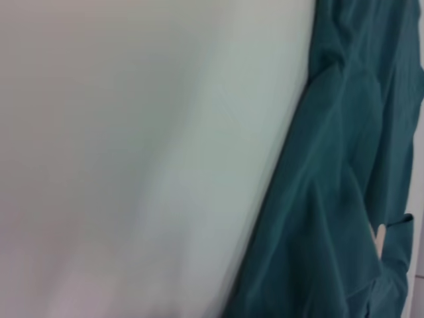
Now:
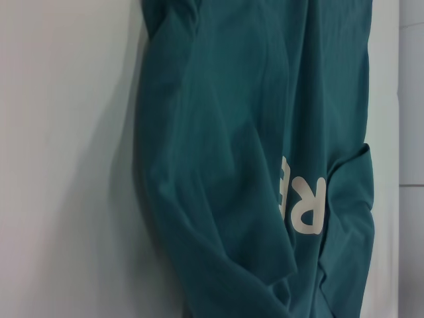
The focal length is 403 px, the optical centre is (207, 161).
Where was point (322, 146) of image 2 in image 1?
[387, 199]
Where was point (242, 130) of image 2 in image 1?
[343, 162]
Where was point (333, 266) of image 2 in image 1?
[374, 309]
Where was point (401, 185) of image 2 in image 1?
[415, 274]
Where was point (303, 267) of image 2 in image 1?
[357, 295]
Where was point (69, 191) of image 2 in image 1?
[260, 159]
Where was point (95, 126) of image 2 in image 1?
[277, 122]
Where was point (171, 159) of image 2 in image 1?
[312, 161]
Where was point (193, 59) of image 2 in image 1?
[340, 95]
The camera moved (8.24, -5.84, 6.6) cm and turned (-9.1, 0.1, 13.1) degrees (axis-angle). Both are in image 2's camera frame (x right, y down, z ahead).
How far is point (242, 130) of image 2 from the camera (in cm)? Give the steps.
In image 1: (343, 162)
Lens distortion: small
Corrected for the turn = (343, 162) rotated by (9.1, -0.1, -13.1) degrees = (334, 66)
Shift in x = 334 - 242 = 92 px
Pixels from centre = 334 - 207 = 127 px
Depth = (focal length * move right - pixels from centre * move ahead) / shift = (403 * 8.24 - 127 * 6.6) / 92 = (3320.72 - 838.2) / 92 = 2482.52 / 92 = 27.0 cm
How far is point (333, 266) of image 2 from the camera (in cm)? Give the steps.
In image 1: (374, 309)
Lens distortion: small
Corrected for the turn = (374, 309) rotated by (9.1, -0.1, -13.1) degrees = (388, 201)
Shift in y = 201 - 266 = -65 px
Pixels from centre = 201 - 161 = 40 px
Depth = (focal length * move down - pixels from centre * move ahead) / shift = (403 * (-5.84) - 40 * 6.6) / (-65) = (-2353.52 - 264) / (-65) = -2617.52 / (-65) = 40.3 cm
